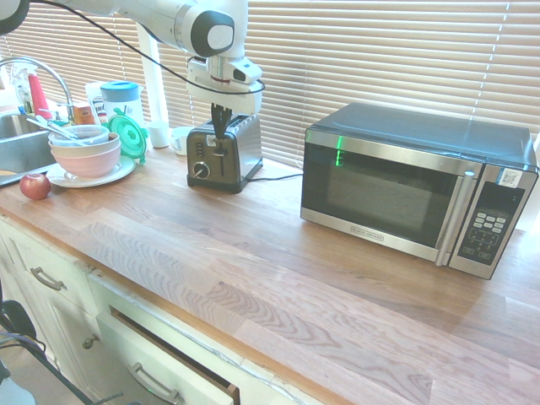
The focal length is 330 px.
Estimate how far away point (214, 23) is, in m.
0.622
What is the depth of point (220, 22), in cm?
63.1
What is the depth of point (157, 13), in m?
0.649
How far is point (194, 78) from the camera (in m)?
0.813
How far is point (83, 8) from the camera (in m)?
0.460
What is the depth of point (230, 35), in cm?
66.8
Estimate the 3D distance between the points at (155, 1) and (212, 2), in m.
0.113
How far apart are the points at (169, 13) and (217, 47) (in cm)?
10.7
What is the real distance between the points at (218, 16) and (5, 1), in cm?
37.6
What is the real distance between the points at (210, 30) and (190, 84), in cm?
22.2
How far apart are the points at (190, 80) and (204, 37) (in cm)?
20.9
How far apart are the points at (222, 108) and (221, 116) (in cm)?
2.1
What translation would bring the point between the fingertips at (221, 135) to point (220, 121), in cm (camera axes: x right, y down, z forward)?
0.3, -2.7, -3.6
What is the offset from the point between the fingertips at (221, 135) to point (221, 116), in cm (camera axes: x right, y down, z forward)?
0.7, -4.0, -4.6
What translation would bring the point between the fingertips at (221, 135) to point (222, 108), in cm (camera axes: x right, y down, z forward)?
1.1, -5.5, -6.0
